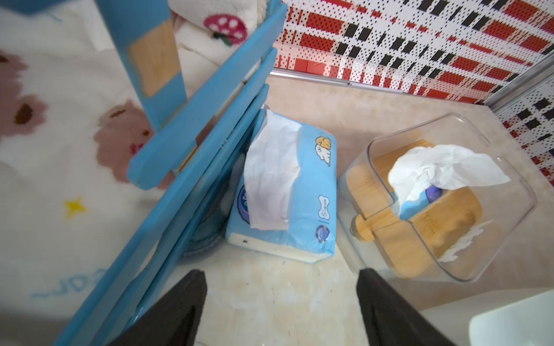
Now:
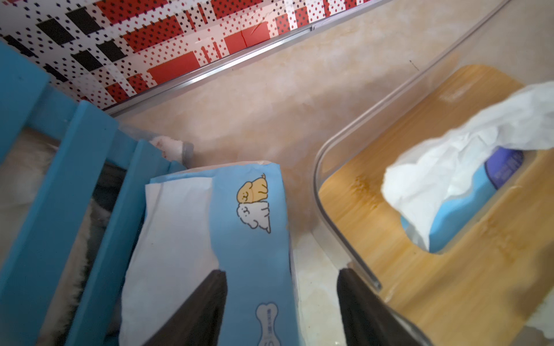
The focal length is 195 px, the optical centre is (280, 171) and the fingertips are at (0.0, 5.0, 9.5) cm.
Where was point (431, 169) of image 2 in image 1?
[408, 176]
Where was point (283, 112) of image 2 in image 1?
[326, 119]
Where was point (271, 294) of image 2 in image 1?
[327, 193]
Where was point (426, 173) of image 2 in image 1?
[406, 176]
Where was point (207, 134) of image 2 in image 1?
[274, 108]
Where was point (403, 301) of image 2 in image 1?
[385, 238]
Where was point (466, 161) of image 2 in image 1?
[419, 183]
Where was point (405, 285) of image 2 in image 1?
[386, 230]
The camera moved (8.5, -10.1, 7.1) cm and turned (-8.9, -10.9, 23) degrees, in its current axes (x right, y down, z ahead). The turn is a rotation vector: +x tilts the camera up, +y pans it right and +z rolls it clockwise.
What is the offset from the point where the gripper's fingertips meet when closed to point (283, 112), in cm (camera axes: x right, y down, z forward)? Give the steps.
In image 1: (326, 119)
Lens distortion: small
With the camera's turn undone = (326, 119) rotated by (8.9, 10.9, -23) degrees = (337, 58)
Shift in x = 337 - 283 = 54 px
Pixels from centre = 337 - 280 = 57 px
Depth = (focal length * move right - pixels from centre * move ahead) / shift = (195 * 8.5 - 57 * 7.1) / 54 = (1657.5 - 404.7) / 54 = 1252.8 / 54 = 23.2 cm
Right of the camera: about 0.4 cm
Down from the camera: about -6.6 cm
From the fingertips = (right, down, depth) - fingertips = (0.4, -6.6, 23.2) - (0.0, 5.0, 9.5) = (0.4, -11.6, 13.7) cm
Between the fingers? no
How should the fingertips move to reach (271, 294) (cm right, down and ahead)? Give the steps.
In image 1: (327, 193)
Lens distortion: small
With the camera's turn undone = (327, 193) rotated by (8.9, 10.9, -23) degrees = (367, 135)
Shift in y = 135 - 294 = -159 px
Pixels from centre = 135 - 171 = -36 px
Depth = (focal length * move down - pixels from centre * move ahead) / shift = (195 * (-10.1) - (-36) * 7.1) / (-159) = (-1969.5 - (-255.6)) / (-159) = -1713.9 / (-159) = 10.8 cm
Right of the camera: about -0.5 cm
Down from the camera: about 6.4 cm
From the fingertips = (right, down, depth) - fingertips = (-0.5, 6.4, 10.8) - (0.0, 5.0, 9.5) = (-0.5, 1.4, 1.3) cm
Between the fingers? no
